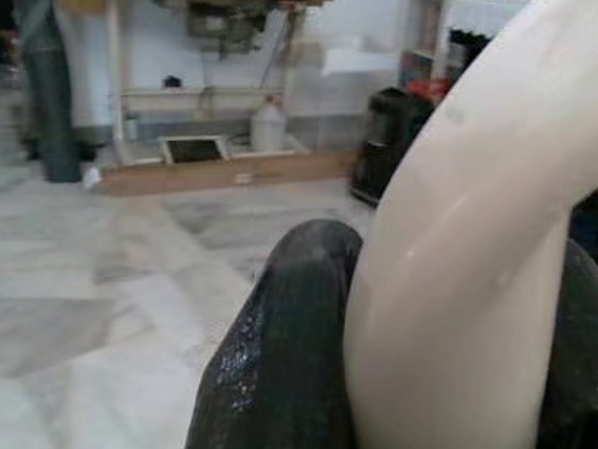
[request] Which is farther from the spot the photo was taken from, the spot at (377, 426) or the spot at (46, 384)?
[reply] spot at (46, 384)
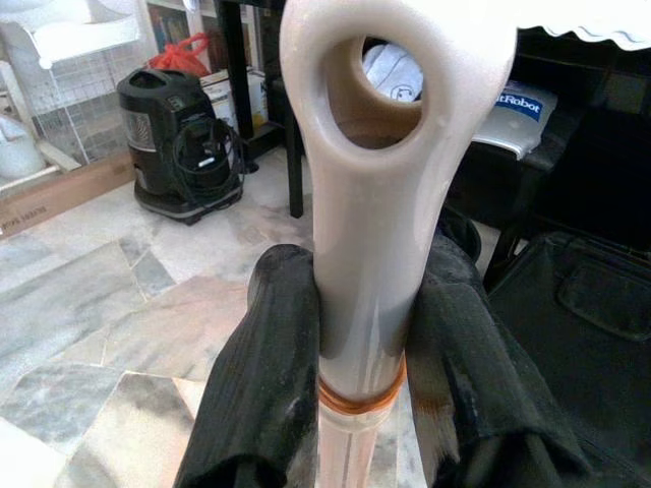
[request] Which is farther from the spot the photo was taken from, the spot at (45, 337) or the spot at (131, 427)?
[reply] spot at (45, 337)
